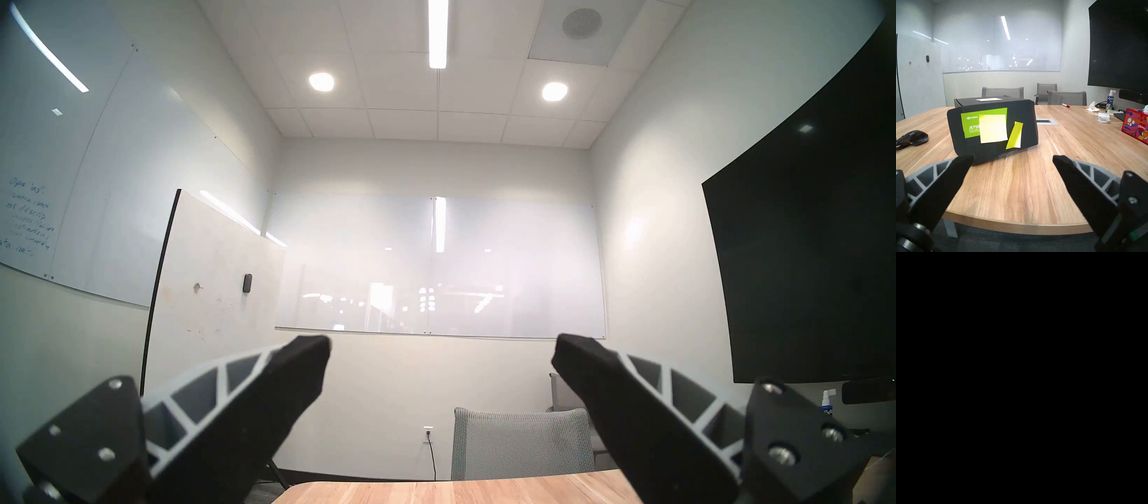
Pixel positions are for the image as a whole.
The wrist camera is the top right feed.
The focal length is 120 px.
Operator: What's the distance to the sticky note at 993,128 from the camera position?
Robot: 0.33 metres
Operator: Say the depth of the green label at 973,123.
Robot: 0.31 metres
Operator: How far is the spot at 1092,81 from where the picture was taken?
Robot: 1.37 metres
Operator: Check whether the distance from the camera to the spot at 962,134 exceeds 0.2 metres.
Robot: yes
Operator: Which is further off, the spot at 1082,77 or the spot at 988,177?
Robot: the spot at 1082,77
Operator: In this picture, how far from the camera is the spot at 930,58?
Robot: 2.04 metres
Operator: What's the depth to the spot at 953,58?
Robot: 2.58 metres
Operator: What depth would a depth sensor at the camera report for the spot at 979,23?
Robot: 2.35 metres
